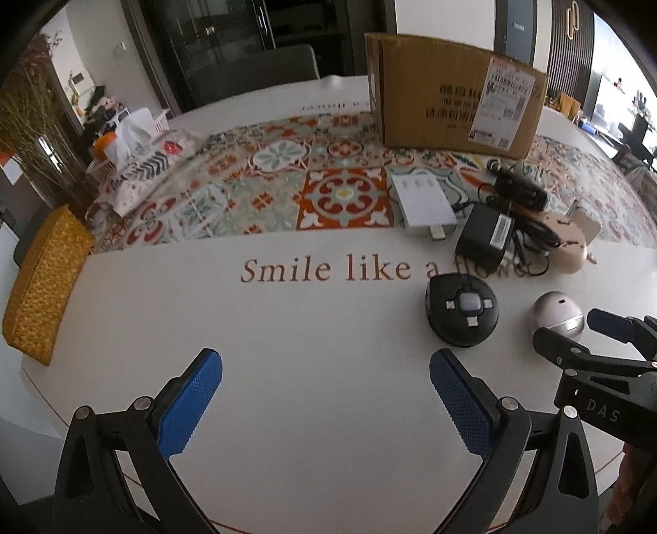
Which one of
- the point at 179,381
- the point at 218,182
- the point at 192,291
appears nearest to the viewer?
the point at 179,381

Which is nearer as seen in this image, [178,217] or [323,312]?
[323,312]

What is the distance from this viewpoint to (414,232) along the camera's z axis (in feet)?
0.691

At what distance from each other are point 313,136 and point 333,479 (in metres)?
0.409

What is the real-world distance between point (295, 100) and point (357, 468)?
62.2 centimetres

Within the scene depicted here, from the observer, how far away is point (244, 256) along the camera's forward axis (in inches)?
9.21

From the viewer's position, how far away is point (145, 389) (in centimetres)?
17.4

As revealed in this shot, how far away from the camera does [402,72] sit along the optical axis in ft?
0.651

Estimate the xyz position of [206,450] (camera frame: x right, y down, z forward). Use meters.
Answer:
(-0.091, 0.131, 0.145)

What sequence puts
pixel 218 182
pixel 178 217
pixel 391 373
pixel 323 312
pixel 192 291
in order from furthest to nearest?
pixel 218 182, pixel 178 217, pixel 192 291, pixel 323 312, pixel 391 373

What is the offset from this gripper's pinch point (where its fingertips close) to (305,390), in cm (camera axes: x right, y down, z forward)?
(-1.4, 4.3, 3.4)

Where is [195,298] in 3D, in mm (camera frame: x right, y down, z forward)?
(-123, 19, 216)

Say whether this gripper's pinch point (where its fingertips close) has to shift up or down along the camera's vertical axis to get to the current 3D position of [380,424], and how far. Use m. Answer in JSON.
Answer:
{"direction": "down", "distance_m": 0.062}

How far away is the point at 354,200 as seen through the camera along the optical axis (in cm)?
25.3

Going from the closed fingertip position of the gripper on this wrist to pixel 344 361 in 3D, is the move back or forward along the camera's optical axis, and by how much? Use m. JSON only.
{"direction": "forward", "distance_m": 0.041}

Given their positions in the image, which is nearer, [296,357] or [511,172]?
[296,357]

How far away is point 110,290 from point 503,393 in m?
0.436

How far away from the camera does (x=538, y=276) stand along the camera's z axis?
17.8 centimetres

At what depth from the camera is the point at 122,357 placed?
19.3 centimetres

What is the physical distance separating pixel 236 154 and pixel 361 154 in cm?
19.9

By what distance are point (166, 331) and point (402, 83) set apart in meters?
0.360

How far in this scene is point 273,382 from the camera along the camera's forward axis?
0.170 m

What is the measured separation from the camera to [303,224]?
244 millimetres

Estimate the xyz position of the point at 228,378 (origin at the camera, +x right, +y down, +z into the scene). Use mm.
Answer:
(-75, 76, 175)

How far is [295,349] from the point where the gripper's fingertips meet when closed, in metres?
0.058

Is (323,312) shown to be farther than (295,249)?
No

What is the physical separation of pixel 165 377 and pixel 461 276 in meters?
0.257
